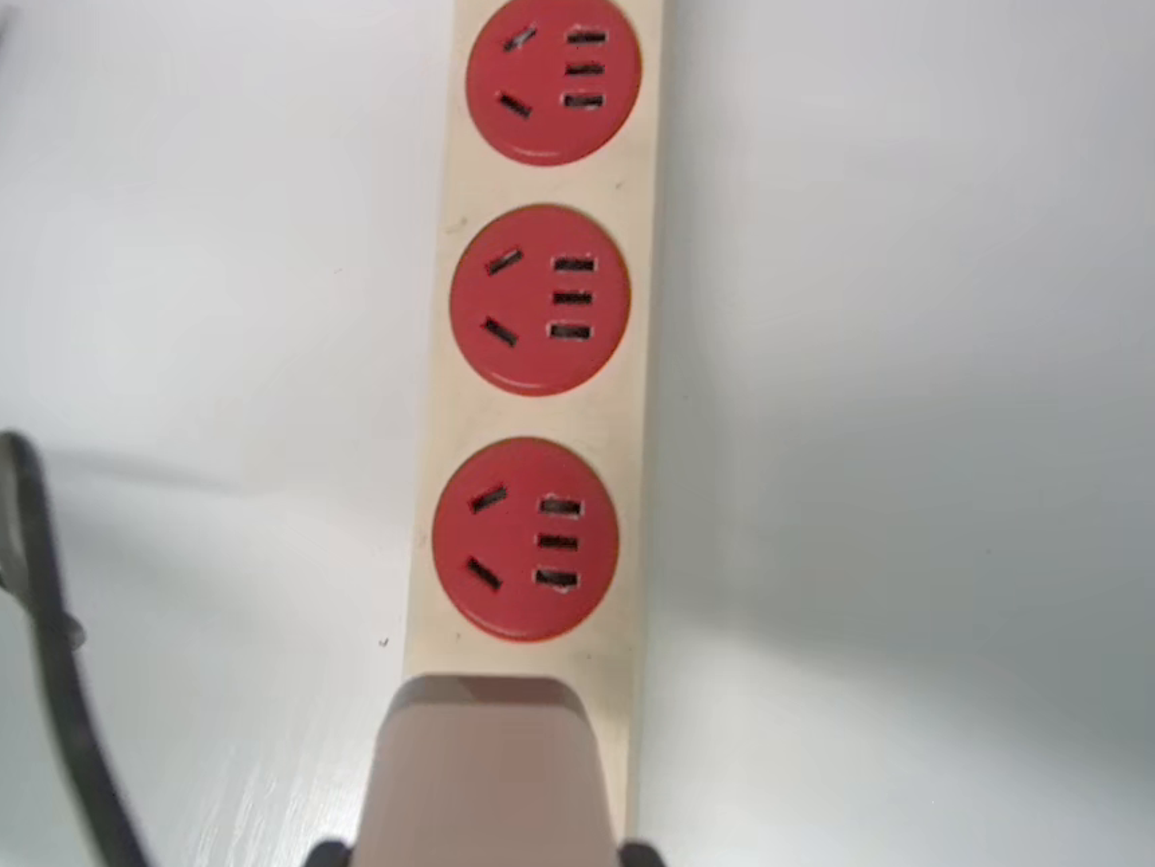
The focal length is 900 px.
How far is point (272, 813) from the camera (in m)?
0.211
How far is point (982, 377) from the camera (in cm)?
19.0
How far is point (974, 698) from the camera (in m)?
0.182
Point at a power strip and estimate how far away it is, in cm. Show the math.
Pixel: (531, 461)
Endpoints: (438, 330), (648, 344)
Apparent size = √((648 - 438)² + (344 - 330)²) = 210 px
Real size ≈ 4.3 cm
Depth = focal length · real size / apparent size = 900 · 4.3 / 210 = 18.4 cm
